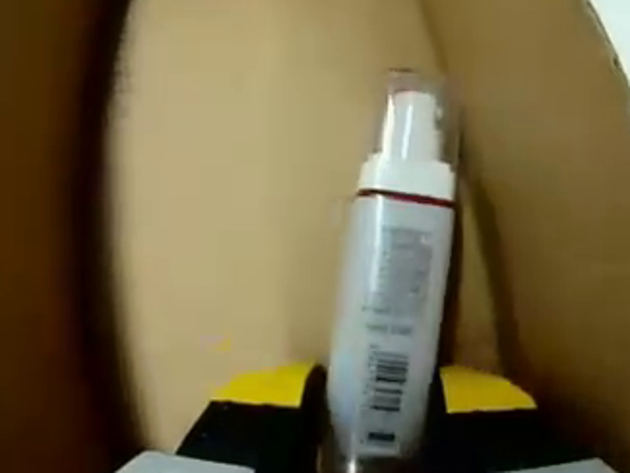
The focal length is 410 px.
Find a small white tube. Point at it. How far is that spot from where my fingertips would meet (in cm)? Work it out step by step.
Where the fingertips would meet: pixel (366, 336), depth ≈ 12.4 cm
Small white tube: pixel (400, 231), depth ≈ 10.4 cm
Forward = object depth - fingertip depth = 10.4 - 12.4 = -2.0 cm
Right of the fingertips ≈ 0.9 cm
Down from the fingertips ≈ -3.7 cm
Straight-line distance = sqrt(forward^2 + right^2 + down^2) = sqrt((-2.0)^2 + 0.9^2 + (-3.7)^2) = 4.3 cm
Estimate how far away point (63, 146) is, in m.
0.116
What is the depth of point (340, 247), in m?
0.130
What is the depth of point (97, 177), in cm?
13.0
